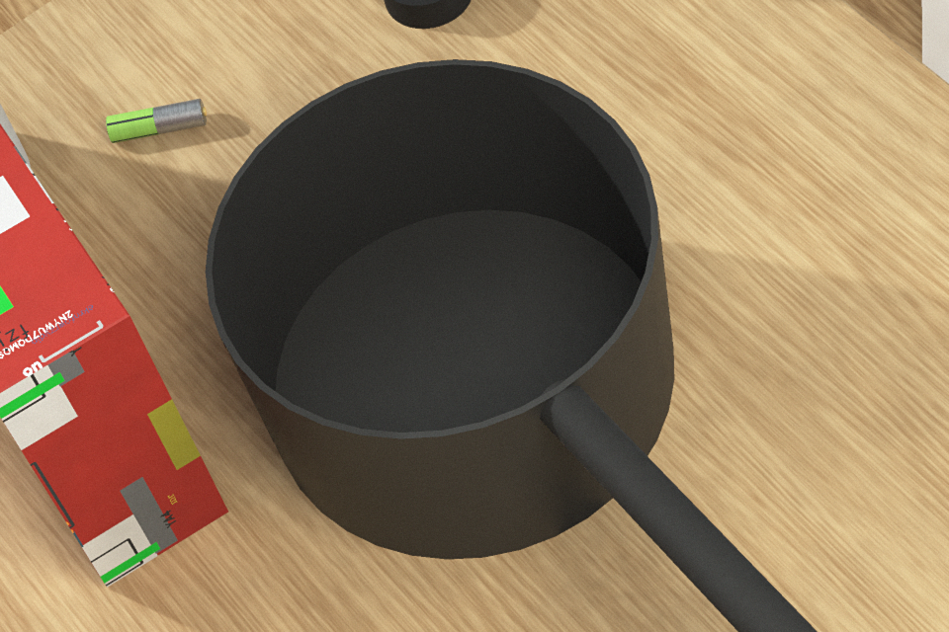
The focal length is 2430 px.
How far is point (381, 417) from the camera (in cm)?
114.1
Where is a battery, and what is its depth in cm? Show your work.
Pixel: (156, 120)
Endpoints: (107, 130), (206, 111)
Apparent size = sqrt((206 - 107)^2 + (130 - 111)^2) = 101 px
Physical size ≈ 5.2 cm
Distance from the camera = focal length * physical size / apparent size = 2430 * 5.2 / 101 = 125.1 cm
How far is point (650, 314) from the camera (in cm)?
104.4
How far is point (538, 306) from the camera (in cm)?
116.1
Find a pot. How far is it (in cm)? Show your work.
Pixel: (464, 313)
Endpoints: (286, 465), (670, 324)
Apparent size = sqrt((670 - 286)^2 + (465 - 324)^2) = 409 px
Physical size ≈ 18.4 cm
Distance from the camera = focal length * physical size / apparent size = 2430 * 18.4 / 409 = 109.3 cm
